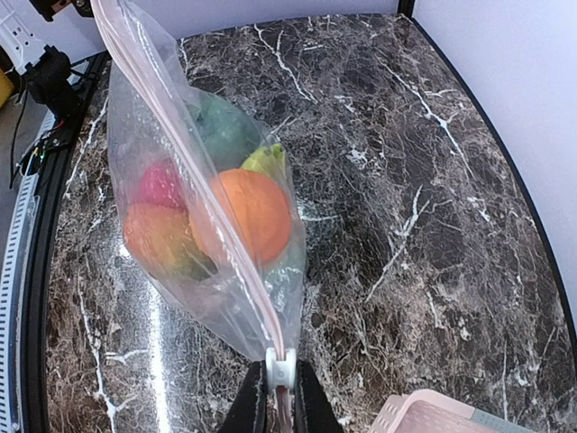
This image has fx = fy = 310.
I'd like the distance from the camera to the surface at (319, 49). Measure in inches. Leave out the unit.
20.2
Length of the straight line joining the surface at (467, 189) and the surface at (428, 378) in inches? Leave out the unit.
9.8
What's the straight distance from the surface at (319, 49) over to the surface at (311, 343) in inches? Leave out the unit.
19.4
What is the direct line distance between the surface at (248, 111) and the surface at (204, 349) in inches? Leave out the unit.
13.3
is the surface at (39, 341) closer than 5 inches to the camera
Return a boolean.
False
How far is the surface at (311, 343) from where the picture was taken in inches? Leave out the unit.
12.0
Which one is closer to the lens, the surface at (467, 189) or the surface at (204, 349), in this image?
surface at (204, 349)
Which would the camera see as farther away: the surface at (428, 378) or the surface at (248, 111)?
surface at (248, 111)
